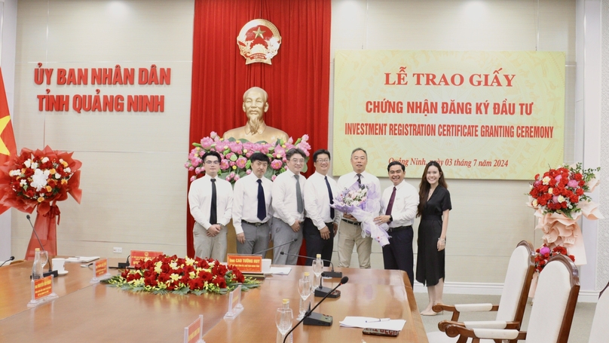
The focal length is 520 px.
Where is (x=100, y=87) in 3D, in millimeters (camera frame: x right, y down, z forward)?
(-2554, -1058, 6457)

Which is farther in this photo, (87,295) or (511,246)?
(511,246)

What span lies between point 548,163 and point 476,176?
2.70 feet

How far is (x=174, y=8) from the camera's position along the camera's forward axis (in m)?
6.39

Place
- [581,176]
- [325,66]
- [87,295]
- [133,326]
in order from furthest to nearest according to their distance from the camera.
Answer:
[325,66] → [581,176] → [87,295] → [133,326]

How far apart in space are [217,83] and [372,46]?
1932 mm

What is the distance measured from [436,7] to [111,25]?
400 centimetres

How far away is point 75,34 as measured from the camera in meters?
6.49

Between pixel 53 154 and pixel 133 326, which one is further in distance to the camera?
pixel 53 154

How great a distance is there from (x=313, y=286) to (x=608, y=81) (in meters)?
4.72

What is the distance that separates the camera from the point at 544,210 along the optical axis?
5.31m

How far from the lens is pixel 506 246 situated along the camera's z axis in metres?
6.07

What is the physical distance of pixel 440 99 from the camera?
6.09 metres

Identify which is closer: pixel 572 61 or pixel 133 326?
pixel 133 326

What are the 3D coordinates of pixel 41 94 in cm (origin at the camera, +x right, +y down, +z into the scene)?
(-331, -97, 650)

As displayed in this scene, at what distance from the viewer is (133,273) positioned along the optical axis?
2.97 meters

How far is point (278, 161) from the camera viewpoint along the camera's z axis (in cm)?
545

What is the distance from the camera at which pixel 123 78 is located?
6418 mm

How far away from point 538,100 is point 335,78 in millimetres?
2383

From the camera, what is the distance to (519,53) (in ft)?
19.7

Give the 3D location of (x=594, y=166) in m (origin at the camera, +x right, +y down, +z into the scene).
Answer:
(3.24, -0.06, 5.77)

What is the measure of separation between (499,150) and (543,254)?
1.35 meters

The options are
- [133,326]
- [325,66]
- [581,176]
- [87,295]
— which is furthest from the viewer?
[325,66]
